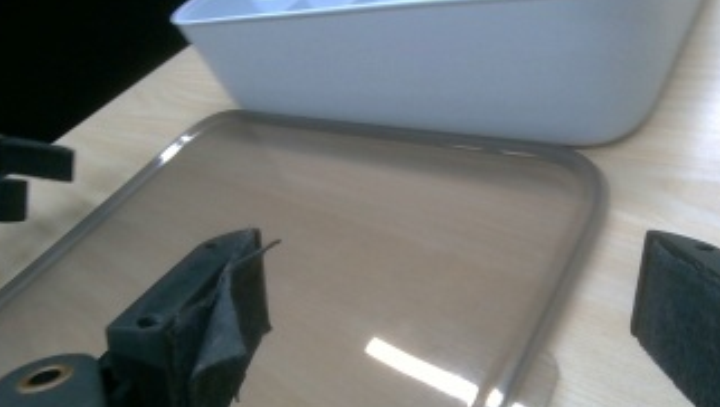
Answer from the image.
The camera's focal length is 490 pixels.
What's the z-distance of the point at (220, 159) from the camera? Give it in cm. Digits only.
=> 33.8
is the box located at (468, 54) further away than 10cm from cam
=> yes
How far is the point at (598, 121) from where the picture was taken? Give it in cm. Digits only.
=> 20.7
Estimate depth: the point at (535, 262). Give it in cm. Digits only.
=> 19.0
